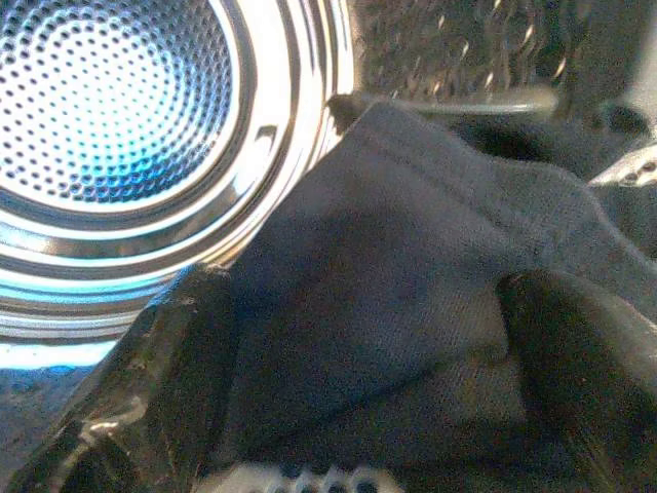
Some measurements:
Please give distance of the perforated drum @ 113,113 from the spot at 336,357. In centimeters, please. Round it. 48 cm.
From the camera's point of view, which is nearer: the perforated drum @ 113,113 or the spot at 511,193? The spot at 511,193.
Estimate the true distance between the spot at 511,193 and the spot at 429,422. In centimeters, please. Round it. 5 cm.
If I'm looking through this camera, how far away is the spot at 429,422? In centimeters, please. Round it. 8 cm.
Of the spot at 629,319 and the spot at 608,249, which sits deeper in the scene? The spot at 608,249.
